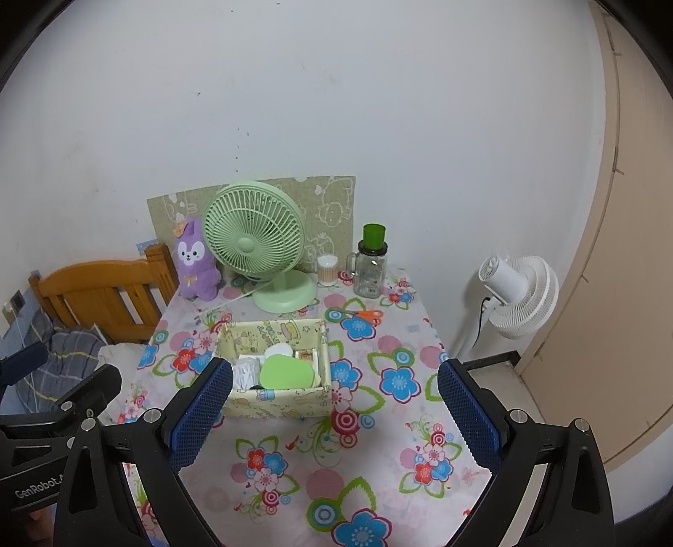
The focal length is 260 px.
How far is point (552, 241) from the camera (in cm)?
79.9
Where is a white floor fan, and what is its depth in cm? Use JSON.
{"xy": [520, 295], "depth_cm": 65.7}
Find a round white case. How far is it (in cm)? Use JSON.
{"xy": [279, 350], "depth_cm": 46.3}
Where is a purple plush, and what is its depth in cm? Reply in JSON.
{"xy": [196, 261], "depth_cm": 61.1}
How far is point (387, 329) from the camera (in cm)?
58.2
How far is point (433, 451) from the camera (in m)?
0.348
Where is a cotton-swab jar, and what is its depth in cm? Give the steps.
Location: (327, 269)
Edges: (327, 255), (327, 286)
Size in the image = 286 − 255 = 31 px
Physical size ≈ 8.6 cm
Distance from the camera = focal length × physical size / size in the image = 260 × 8.6 / 31 = 72.1 cm
